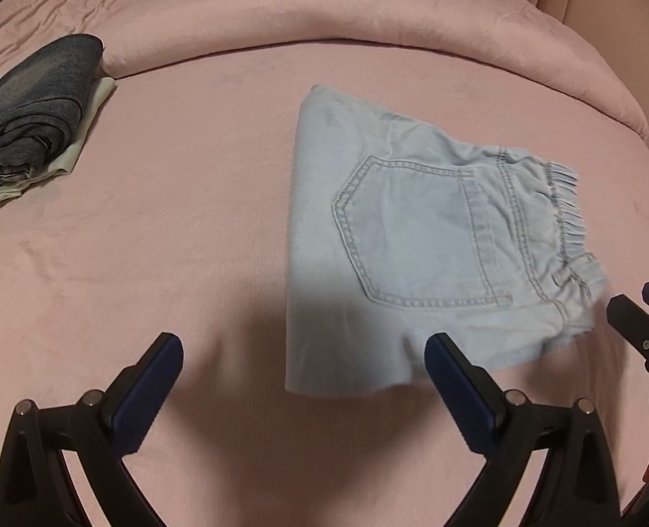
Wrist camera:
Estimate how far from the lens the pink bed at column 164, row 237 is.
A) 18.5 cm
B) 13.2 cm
A)

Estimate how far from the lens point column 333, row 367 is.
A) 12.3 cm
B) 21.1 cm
A)

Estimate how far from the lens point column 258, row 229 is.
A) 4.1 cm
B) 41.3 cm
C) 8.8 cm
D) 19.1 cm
D)

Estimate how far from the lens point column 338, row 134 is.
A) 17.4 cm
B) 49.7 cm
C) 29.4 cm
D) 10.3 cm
A)

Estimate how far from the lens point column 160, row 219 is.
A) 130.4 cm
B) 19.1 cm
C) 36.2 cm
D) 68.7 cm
B)

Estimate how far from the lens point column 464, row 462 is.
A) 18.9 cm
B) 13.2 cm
B)

